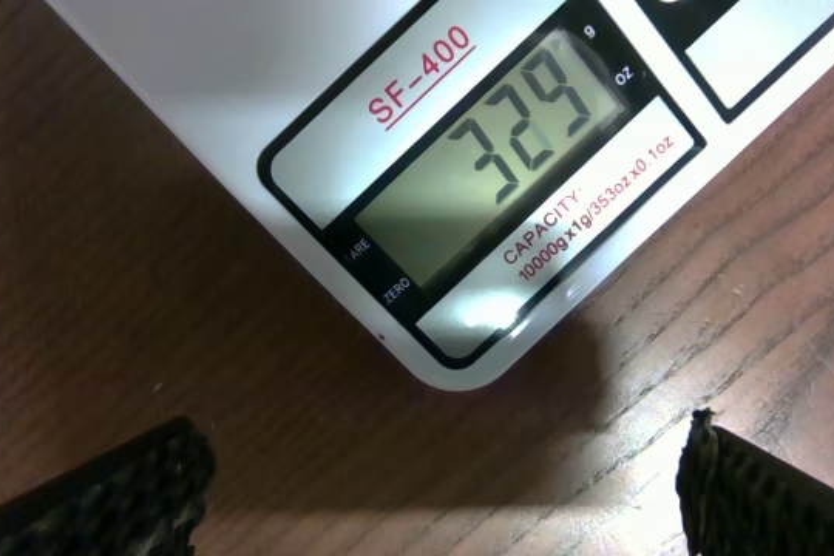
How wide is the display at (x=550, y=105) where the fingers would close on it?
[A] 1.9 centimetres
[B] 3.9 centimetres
A
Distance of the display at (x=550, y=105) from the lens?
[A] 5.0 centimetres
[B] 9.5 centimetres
B
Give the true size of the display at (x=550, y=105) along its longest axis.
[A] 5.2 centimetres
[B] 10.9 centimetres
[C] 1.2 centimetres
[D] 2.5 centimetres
A
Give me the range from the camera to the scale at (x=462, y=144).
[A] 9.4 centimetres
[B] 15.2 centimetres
A
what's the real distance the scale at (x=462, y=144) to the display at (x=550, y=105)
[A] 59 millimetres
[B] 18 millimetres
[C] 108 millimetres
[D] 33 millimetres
B
